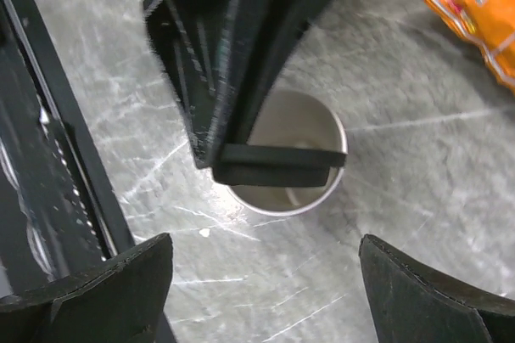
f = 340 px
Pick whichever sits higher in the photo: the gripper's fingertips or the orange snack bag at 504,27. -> The orange snack bag at 504,27 is higher in the photo.
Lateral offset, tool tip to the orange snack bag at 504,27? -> Estimate: 16.7 cm right.
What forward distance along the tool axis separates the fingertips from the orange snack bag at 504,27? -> Approx. 16.8 cm.
